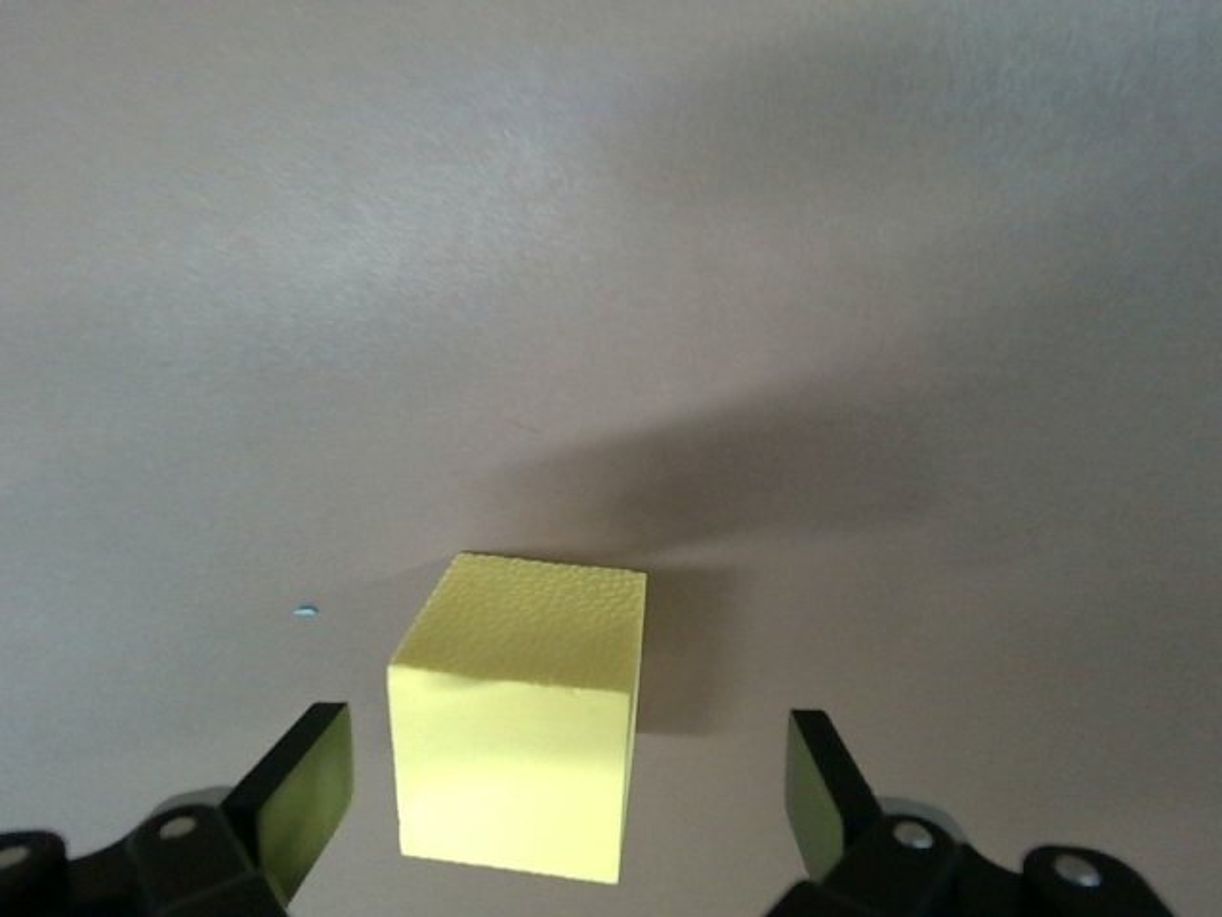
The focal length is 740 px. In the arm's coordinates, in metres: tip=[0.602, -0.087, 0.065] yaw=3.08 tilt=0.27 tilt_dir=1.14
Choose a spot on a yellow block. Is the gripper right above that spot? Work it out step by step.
Yellow block: at (518, 734)
Going straight down, the gripper lands at: (578, 710)
Gap right in the image: about -0.015 m
Gap up in the image: about -0.008 m
Image right, in the arm's axes = (cos(yaw), sin(yaw)) = (cos(3.08), sin(3.08)) = (-0.998, 0.062)
Image up, in the arm's axes = (-sin(yaw), cos(yaw)) = (-0.062, -0.998)
Move = gap right * image right + gap up * image up = -0.015 * (-0.998, 0.062) + (-0.008) * (-0.062, -0.998) = (0.015, 0.007) m
New position = tip + move = (0.602, -0.087) + (0.015, 0.007) = (0.617, -0.080) m
Distance to move = sqrt(0.015^2 + 0.007^2) = 0.017 m
Lined up (within 0.02 m)? 0.017 < 0.02, so yes
